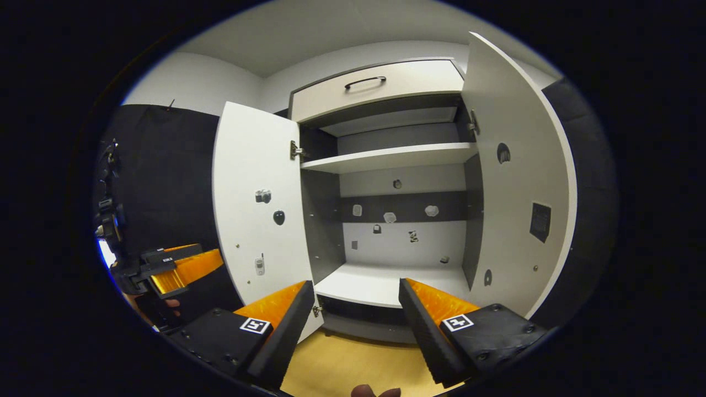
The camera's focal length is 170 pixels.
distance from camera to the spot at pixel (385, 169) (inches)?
It's 23 inches away.
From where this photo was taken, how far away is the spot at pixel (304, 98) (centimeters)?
Close to 34 centimeters.
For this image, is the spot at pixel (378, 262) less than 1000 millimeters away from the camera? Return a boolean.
true
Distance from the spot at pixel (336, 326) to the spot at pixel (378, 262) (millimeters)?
roughly 351 millimeters
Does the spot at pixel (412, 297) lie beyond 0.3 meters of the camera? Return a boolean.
false
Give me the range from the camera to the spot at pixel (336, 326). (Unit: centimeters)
About 47 centimeters from the camera.
